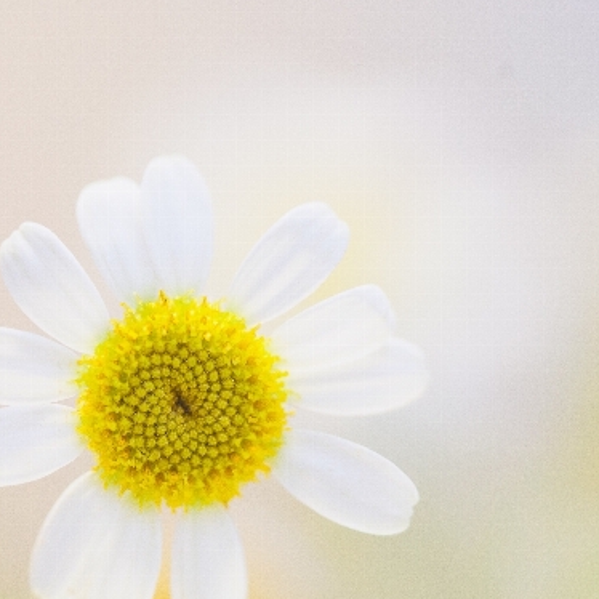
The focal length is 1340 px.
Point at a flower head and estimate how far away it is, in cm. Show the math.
Location: (178, 397)
Edge pixels: (34, 551), (346, 239)
Span in the image = sqrt((346 - 34)**2 + (551 - 239)**2) = 441 px
Actual span ~ 1.8 cm
Depth = focal length * actual span / span in the image = 1340 * 1.8 / 441 = 5.5 cm
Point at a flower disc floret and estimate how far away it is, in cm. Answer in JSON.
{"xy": [181, 402], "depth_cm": 5.6}
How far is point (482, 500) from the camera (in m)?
0.08
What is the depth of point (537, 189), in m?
0.08
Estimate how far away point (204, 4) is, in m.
0.08
